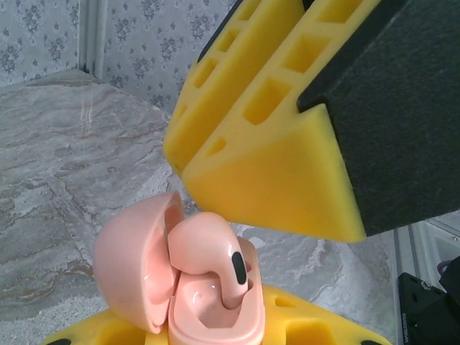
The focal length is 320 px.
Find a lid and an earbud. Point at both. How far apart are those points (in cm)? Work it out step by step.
Lid: at (134, 273), depth: about 5.8 cm
Earbud: at (202, 242), depth: about 7.0 cm
Difference across the image: about 1.3 cm
Depth difference = 7.0 - 5.8 = 1.2 cm
Total distance = sqrt(difference across the image^2 + depth difference^2) = sqrt(1.3^2 + 1.2^2) = 1.8 cm
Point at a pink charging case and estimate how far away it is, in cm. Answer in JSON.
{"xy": [215, 341], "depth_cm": 5.9}
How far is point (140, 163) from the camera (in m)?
0.504
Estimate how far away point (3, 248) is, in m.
0.330
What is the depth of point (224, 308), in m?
0.072
